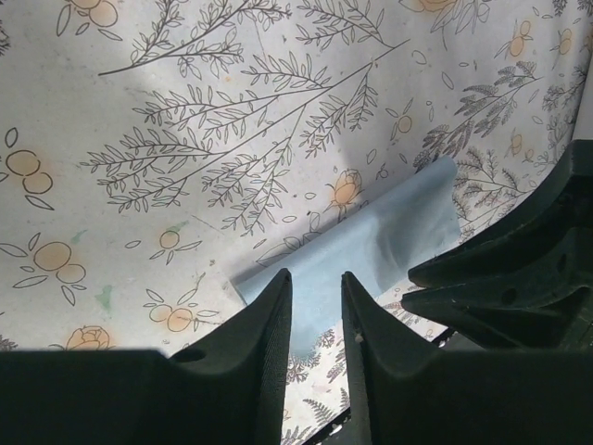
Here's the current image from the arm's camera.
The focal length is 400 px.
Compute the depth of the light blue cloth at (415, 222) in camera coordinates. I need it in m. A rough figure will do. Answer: 0.24
